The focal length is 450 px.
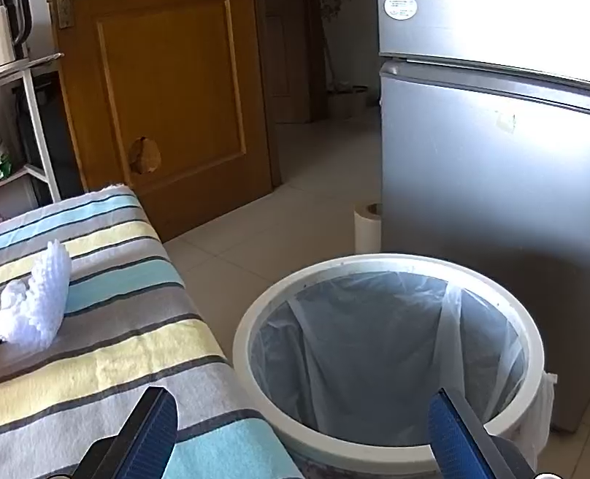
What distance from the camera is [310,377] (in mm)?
429

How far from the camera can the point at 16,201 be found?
1333 millimetres

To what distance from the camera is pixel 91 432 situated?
0.695ft

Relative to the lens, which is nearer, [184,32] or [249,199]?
[184,32]

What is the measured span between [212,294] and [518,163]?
0.903m

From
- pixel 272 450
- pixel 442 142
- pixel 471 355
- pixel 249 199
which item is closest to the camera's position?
pixel 272 450

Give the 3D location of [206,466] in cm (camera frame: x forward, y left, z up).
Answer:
(19.3, 4.3, -10.8)

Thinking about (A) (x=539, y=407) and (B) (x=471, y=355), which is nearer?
(A) (x=539, y=407)

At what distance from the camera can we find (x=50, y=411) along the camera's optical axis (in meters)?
0.224

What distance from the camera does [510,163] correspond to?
0.594 meters

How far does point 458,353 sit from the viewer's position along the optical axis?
40.6 cm

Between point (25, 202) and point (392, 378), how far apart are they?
4.656 ft

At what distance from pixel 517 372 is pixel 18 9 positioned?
122.8cm

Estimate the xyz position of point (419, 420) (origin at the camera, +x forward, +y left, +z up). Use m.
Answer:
(0.440, -0.134, -0.191)

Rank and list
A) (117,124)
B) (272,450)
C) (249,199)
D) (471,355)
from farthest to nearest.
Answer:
(249,199)
(117,124)
(471,355)
(272,450)

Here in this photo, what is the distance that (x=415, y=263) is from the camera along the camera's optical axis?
0.425 metres

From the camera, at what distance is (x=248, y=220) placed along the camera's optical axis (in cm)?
166.5

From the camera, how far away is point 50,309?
0.281 m

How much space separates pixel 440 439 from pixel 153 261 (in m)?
0.325

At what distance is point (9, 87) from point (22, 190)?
37.4cm

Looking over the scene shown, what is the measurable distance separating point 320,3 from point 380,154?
1.420m

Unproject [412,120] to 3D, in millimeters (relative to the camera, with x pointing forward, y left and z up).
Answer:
(696, -188, 195)
